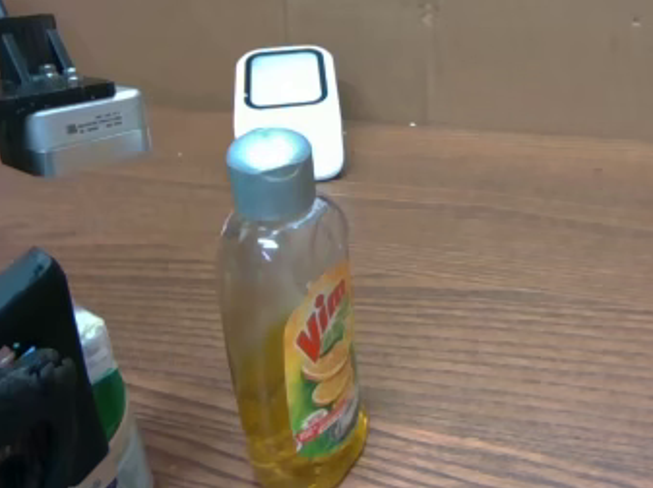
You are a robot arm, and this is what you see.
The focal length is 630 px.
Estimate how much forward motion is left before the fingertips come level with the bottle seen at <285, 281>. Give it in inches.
about 4.8 inches

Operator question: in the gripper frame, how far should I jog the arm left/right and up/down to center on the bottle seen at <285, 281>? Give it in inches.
left 1.9 inches and down 2.7 inches

